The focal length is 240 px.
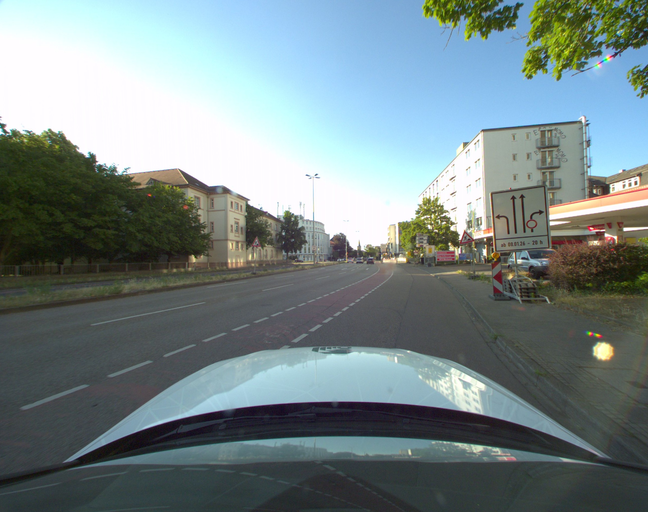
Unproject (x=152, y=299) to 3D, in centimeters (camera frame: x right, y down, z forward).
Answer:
(-635, 160, 874)

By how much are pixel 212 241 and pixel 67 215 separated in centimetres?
2097

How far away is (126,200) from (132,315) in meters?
23.7

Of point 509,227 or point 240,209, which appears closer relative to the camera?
point 509,227

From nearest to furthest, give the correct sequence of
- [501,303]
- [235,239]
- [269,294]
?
1. [501,303]
2. [269,294]
3. [235,239]

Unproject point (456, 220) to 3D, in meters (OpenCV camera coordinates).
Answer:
(23.10, -6.14, 43.92)

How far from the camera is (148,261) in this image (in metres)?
31.5

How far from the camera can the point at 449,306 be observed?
7.60m

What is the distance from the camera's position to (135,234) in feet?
72.4

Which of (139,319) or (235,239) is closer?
(139,319)

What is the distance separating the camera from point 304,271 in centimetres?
2628

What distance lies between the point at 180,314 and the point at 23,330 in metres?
2.77

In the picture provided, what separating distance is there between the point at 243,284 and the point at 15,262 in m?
24.3

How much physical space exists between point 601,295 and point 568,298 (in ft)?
2.99

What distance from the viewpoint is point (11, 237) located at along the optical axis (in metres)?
18.0

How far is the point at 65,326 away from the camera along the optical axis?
17.6 feet

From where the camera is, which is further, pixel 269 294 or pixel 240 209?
pixel 240 209

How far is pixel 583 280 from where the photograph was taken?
285 inches

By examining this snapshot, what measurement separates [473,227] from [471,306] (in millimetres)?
10977

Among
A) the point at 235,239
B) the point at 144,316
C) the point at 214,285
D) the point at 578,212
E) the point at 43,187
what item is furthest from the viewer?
the point at 235,239

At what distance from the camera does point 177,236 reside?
2976cm

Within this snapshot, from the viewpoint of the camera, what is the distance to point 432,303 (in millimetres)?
7916

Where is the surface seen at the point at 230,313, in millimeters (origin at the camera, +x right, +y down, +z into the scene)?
(-2682, 1587, 6621)
